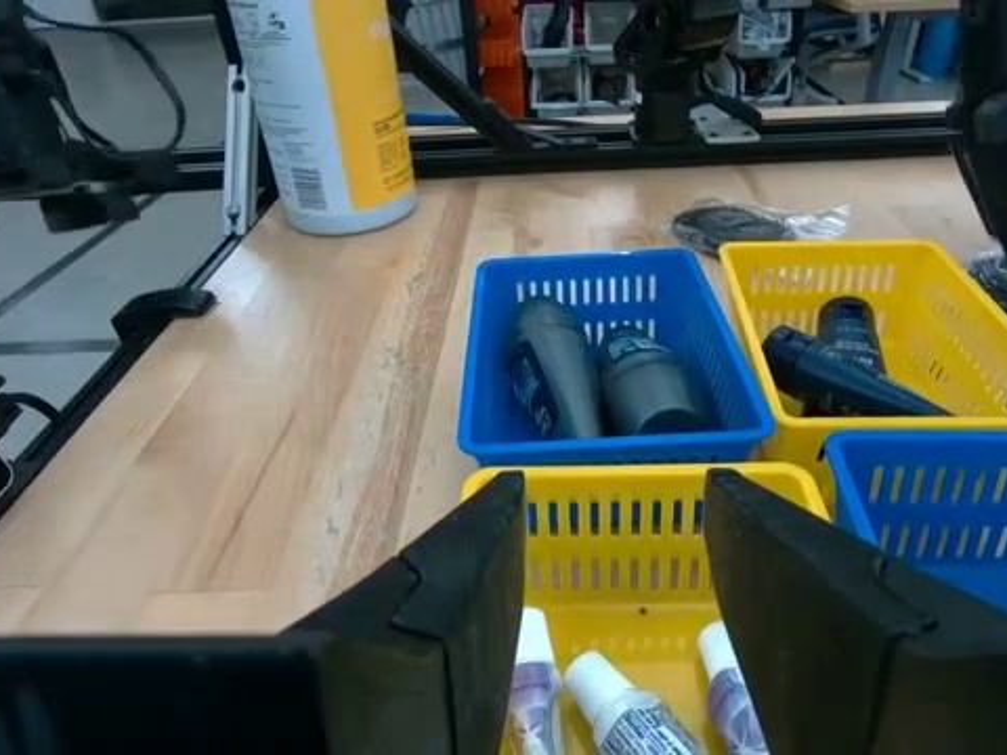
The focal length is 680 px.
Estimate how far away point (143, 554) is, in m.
0.279
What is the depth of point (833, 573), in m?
0.070
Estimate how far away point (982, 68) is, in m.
0.361
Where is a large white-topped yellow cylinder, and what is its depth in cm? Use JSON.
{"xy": [324, 108], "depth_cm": 47.9}
